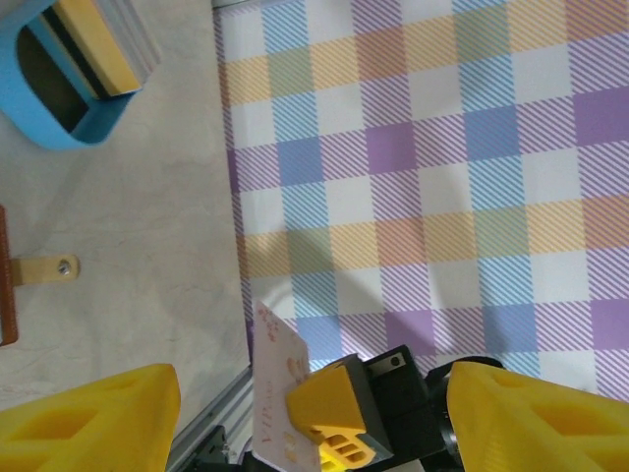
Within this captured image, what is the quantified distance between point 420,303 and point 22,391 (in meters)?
0.614

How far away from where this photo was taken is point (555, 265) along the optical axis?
677mm

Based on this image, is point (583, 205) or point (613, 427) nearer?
point (613, 427)

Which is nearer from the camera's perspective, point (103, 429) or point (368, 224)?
point (103, 429)

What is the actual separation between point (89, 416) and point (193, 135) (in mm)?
581

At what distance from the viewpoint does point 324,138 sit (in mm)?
754

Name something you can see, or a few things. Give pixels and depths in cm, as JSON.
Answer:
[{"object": "thin whitish plastic card", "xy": [280, 393], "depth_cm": 18.7}, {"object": "blue rounded plastic tray", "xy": [61, 138], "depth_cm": 31.0}]

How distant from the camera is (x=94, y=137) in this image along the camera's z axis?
0.350 metres

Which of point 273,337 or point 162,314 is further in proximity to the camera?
point 162,314

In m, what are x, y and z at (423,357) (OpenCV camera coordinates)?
(0.219, 0.230, 0.736)

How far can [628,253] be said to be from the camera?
652mm

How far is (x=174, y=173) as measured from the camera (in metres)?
0.537

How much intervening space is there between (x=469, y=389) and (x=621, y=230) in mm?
760

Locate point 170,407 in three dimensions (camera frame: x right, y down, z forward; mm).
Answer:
(-32, 39, 89)

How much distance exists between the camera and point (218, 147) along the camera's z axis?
68.4cm

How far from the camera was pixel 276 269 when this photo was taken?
30.95 inches

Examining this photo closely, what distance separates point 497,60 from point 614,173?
0.911 feet

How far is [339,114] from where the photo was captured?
2.443ft
